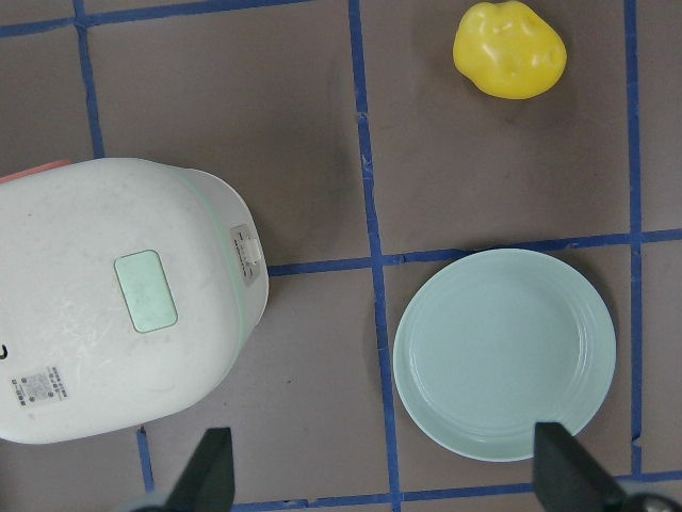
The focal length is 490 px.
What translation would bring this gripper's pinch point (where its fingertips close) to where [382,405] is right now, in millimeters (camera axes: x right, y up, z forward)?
(23, -90, 322)

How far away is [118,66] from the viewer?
0.444 m

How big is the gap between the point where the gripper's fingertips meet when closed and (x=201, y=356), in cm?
16.2

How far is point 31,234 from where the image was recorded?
27.7cm

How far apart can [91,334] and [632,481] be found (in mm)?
508

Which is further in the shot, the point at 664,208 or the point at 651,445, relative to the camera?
the point at 651,445

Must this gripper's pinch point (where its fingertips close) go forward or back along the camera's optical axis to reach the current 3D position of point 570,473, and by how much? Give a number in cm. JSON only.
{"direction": "back", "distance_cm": 3.6}

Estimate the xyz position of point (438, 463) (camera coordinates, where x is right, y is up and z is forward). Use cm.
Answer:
(9.0, -20.9, 48.8)

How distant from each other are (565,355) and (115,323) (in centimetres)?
38.6

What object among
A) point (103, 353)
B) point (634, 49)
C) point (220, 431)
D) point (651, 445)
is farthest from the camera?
point (651, 445)

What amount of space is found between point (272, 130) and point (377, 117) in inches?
3.78

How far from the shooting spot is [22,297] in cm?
28.0

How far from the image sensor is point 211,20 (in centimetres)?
43.6

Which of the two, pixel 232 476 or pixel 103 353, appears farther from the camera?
pixel 103 353

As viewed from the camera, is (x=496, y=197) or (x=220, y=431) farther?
(x=496, y=197)

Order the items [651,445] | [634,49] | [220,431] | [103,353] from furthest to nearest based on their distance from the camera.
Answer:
[651,445] > [634,49] > [103,353] > [220,431]

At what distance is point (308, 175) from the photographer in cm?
45.2

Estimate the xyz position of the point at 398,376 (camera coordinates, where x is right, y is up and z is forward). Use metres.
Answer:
(0.046, -0.113, 0.451)

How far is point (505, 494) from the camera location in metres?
0.491

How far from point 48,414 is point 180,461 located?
9.19 inches

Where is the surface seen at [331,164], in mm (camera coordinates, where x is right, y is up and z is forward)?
(-14, 80, 450)

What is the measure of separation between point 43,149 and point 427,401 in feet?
1.407

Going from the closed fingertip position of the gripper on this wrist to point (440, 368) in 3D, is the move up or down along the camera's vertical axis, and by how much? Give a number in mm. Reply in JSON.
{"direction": "down", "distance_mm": 49}

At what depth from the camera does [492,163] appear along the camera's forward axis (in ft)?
1.462

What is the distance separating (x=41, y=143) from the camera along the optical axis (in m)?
0.455

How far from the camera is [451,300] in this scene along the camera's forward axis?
453 millimetres

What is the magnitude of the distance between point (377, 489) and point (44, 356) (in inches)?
13.50
